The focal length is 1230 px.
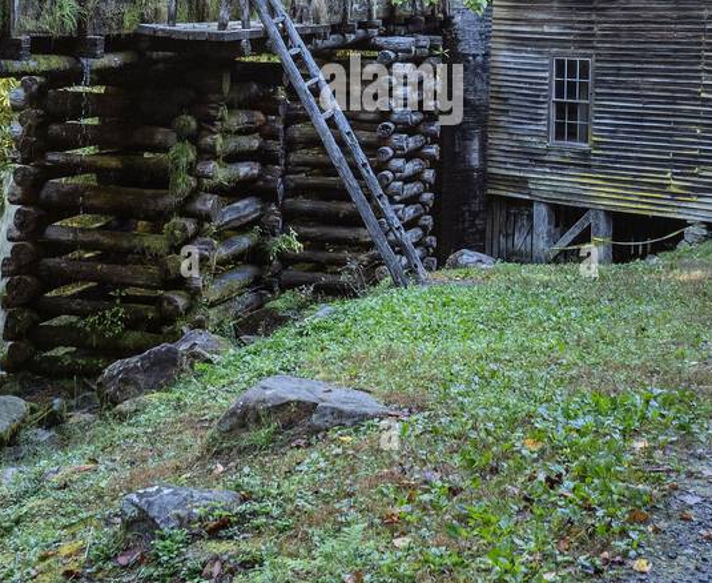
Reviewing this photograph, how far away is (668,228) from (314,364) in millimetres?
15245

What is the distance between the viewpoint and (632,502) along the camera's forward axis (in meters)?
7.12

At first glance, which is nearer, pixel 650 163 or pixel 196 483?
pixel 196 483

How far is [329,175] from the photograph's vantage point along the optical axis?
1942 centimetres

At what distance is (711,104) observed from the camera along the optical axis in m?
21.8

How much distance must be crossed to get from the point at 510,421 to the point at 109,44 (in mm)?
7715

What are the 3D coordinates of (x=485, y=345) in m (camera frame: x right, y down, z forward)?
(1.14, 0.46, 10.97)

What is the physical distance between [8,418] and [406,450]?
17.7ft

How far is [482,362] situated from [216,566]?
14.2 ft

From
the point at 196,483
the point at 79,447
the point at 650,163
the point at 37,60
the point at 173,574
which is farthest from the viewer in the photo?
the point at 650,163

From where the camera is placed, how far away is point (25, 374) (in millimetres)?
15020

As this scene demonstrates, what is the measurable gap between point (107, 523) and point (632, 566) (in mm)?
3003

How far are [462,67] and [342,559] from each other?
58.9 ft

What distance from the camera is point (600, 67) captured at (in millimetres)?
23255

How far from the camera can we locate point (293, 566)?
6.07 meters

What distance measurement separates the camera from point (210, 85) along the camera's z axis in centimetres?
1525

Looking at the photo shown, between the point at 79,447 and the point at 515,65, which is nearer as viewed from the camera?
the point at 79,447

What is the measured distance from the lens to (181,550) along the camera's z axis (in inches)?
260

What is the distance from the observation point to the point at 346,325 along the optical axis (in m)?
12.5

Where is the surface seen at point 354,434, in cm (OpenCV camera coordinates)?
(0, 92, 818)

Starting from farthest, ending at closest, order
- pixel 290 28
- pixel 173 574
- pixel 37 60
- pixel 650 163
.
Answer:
pixel 650 163, pixel 290 28, pixel 37 60, pixel 173 574

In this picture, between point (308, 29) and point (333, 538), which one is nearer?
point (333, 538)

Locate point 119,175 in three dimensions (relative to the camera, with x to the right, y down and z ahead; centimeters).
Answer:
(-291, -144, 1516)
